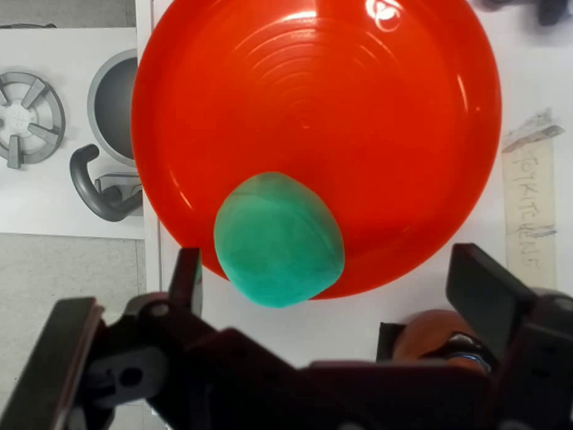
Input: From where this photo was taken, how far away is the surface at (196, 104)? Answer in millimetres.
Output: 246 millimetres
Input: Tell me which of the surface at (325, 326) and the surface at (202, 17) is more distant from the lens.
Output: The surface at (325, 326)
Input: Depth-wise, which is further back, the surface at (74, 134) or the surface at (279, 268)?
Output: The surface at (74, 134)
